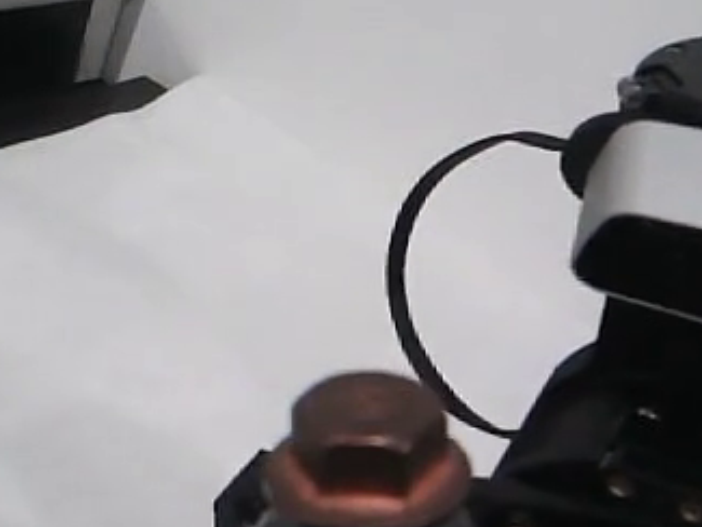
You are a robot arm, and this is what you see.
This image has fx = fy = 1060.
Input: how far is the point at (x=11, y=484) from the point at (x=530, y=119) in real life
(in m) Digits only.
Output: 0.449
Input: how far is the point at (x=7, y=512) from the point at (x=219, y=424) in real life
(in m) Digits only.
Output: 0.124
Input: how far is the point at (x=359, y=52) from the point at (x=506, y=76) in real life
(in m) Digits only.
Output: 0.112
Input: Could you estimate how far the point at (x=500, y=46) is from the camera? (in m) Digits only.
Output: 0.740
